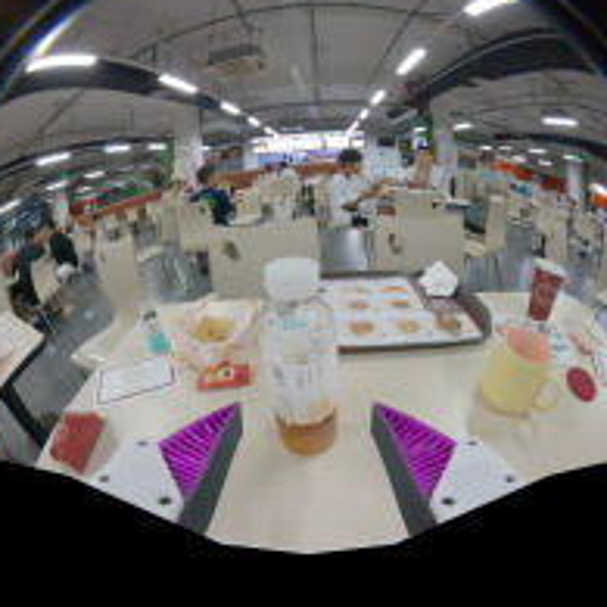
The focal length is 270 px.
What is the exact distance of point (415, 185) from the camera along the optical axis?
8.114 ft

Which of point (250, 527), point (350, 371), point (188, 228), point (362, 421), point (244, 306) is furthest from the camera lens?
point (188, 228)

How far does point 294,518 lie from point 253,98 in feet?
25.583

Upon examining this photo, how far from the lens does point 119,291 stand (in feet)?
3.618

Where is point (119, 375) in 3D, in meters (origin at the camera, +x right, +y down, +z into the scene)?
(-0.339, 0.130, 0.403)

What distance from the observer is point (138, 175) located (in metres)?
6.319

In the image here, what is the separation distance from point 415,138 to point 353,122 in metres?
1.859

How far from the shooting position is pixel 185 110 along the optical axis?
5.357 metres

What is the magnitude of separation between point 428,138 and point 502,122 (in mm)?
2773

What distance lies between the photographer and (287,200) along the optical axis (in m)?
2.755

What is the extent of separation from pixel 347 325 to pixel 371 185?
2185 millimetres

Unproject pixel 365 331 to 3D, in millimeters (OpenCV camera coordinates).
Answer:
(107, 48, 459)

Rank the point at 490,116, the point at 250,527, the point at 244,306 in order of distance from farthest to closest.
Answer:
the point at 490,116
the point at 244,306
the point at 250,527

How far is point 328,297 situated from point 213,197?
1947mm

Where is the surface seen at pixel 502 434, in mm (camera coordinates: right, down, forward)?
(247, 162, 237)

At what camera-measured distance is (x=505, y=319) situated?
1.483 ft

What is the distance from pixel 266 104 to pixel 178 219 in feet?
20.736

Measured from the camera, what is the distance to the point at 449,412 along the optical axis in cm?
29.2

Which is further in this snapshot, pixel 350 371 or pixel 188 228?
pixel 188 228

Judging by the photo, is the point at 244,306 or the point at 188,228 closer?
the point at 244,306

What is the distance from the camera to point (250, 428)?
0.310 m

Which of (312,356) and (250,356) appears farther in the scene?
(250,356)

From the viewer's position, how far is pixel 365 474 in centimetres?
23.8
